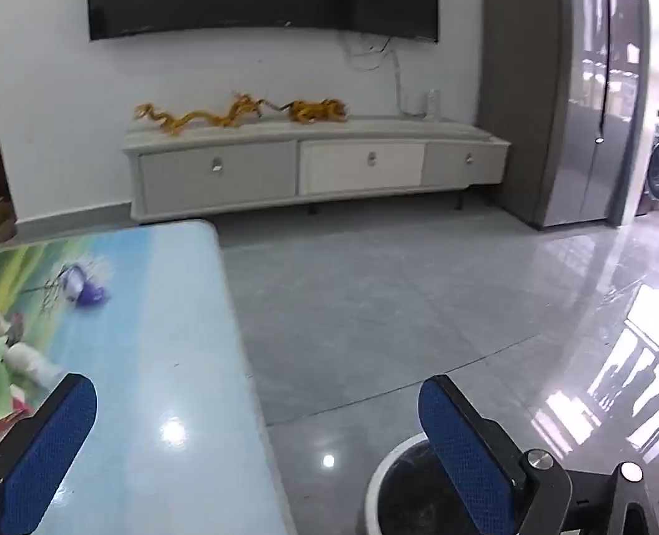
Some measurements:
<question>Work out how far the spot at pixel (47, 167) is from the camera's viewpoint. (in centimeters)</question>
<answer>The spot at pixel (47, 167) sits 121 centimeters from the camera.</answer>
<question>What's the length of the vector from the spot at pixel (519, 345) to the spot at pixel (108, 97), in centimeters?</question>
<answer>The real-world distance between the spot at pixel (519, 345) and the spot at pixel (108, 97) is approximately 176 centimeters.</answer>
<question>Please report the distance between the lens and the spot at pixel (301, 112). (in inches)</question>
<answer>The camera is separated from the spot at pixel (301, 112) by 64 inches.</answer>
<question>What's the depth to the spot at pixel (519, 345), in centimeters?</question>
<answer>The distance from the camera to the spot at pixel (519, 345) is 116 centimeters.</answer>
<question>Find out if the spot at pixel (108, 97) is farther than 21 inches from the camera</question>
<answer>yes</answer>
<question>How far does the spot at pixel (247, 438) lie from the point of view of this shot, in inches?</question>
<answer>The estimated depth of the spot at pixel (247, 438) from the camera is 10 inches.</answer>
